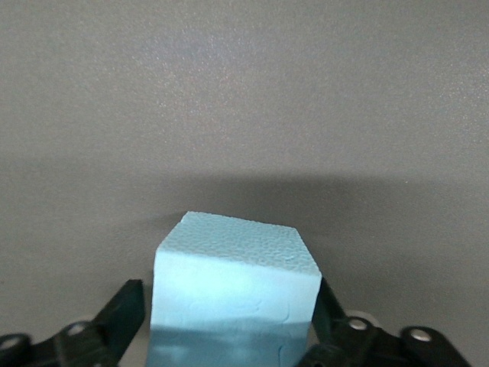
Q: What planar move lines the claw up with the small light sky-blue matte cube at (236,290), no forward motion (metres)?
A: right 0.007 and up 0.030
